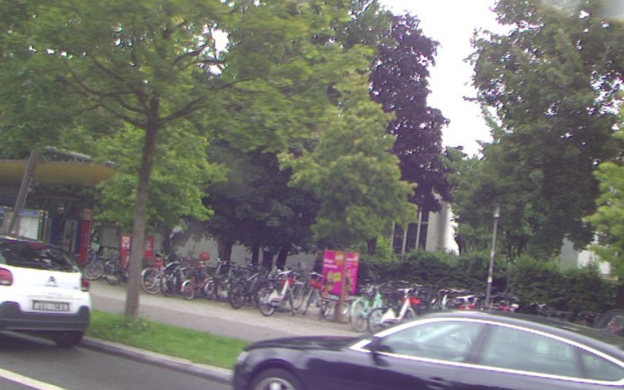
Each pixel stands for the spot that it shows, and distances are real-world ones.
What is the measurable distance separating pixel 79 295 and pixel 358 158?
796 centimetres

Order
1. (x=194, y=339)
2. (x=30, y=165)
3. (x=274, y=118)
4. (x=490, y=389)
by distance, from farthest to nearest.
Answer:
(x=30, y=165)
(x=274, y=118)
(x=194, y=339)
(x=490, y=389)

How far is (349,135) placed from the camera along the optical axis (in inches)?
666

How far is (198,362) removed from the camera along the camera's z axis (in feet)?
30.7

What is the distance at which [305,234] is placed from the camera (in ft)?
96.4

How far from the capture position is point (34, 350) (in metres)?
9.38

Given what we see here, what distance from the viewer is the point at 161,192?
19799 mm

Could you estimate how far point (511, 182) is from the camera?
24.2m

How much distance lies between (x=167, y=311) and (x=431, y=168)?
1371 inches

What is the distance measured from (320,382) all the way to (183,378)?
3.40 metres

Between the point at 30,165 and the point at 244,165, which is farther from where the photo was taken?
the point at 244,165

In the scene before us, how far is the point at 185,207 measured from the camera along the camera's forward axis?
20.4 meters

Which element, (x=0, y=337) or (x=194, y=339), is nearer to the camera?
(x=0, y=337)

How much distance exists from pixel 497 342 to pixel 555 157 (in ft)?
54.7

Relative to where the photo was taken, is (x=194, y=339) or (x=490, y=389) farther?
(x=194, y=339)

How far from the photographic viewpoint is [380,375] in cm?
538

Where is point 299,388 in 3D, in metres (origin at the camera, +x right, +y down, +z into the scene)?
(-0.11, 1.63, 5.83)

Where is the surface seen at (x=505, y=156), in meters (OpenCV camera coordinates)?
(6.71, -1.26, 23.56)

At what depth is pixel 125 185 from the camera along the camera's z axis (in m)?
20.3

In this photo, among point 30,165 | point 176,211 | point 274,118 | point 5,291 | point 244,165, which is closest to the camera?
point 5,291

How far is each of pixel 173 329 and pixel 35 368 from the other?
3848mm

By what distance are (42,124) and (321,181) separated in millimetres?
6513

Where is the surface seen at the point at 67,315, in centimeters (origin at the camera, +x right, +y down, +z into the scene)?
(-334, 159, 932)
